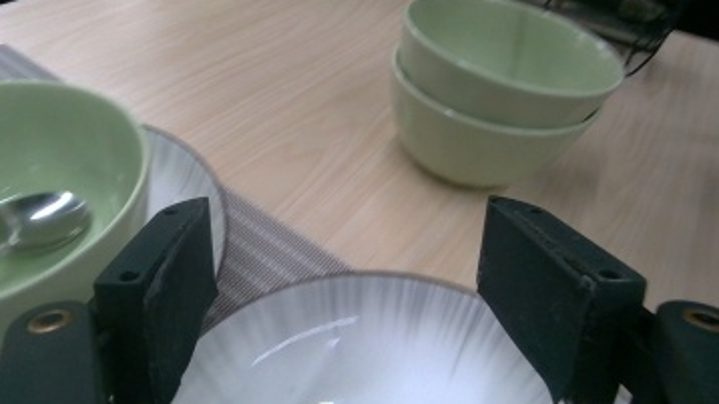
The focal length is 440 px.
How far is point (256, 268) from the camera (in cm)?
22.3
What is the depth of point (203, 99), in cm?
32.6
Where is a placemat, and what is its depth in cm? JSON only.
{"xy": [272, 258], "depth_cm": 22.8}
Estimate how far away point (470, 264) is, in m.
0.234
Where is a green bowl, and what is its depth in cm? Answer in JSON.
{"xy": [501, 59], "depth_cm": 29.3}
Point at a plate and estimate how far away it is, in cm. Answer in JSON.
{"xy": [374, 354], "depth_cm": 17.7}
